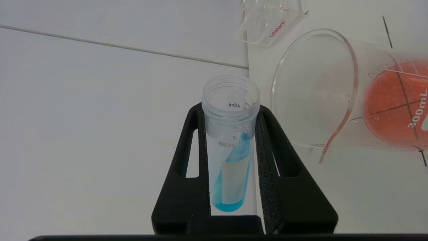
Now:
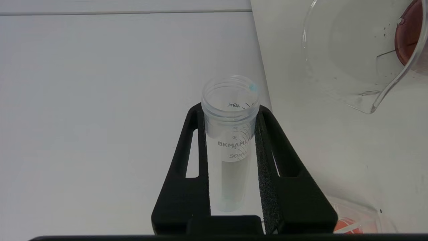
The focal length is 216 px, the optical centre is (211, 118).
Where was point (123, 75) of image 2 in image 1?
[117, 101]
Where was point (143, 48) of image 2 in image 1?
[142, 81]
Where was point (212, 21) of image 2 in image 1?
[211, 71]
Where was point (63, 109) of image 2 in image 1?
[49, 121]
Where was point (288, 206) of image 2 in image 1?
on the gripper
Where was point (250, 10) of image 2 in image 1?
[246, 68]
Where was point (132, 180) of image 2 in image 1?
[96, 207]
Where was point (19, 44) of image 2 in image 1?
[32, 57]
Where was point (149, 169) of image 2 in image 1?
[117, 199]
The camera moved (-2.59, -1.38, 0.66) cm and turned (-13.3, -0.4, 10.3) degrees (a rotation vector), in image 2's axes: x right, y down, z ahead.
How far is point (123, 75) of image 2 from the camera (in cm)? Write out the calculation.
Same point in image 1: (117, 101)
Lens distortion: small
Without the rotation = (117, 101) rotated by (13.3, 0.4, -10.3) degrees = (109, 67)
Parallax in x = 109 - 123 = -14 px
Pixels from centre = 109 - 211 = -102 px
Depth = (focal length × move right - pixels from centre × move ahead) / parallax = (216 × (-2.59) - (-102) × 0.66) / (-14) = (-559.44 - (-67.32)) / (-14) = -492.12 / (-14) = 35.2 cm
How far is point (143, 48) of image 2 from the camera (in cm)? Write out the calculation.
Same point in image 1: (142, 81)
Lens distortion: small
Without the rotation = (142, 81) rotated by (13.3, 0.4, -10.3) degrees = (129, 41)
Parallax in x = 129 - 143 = -14 px
Pixels from centre = 129 - 211 = -82 px
Depth = (focal length × move right - pixels from centre × move ahead) / parallax = (216 × (-2.59) - (-82) × 0.66) / (-14) = (-559.44 - (-54.12)) / (-14) = -505.32 / (-14) = 36.1 cm
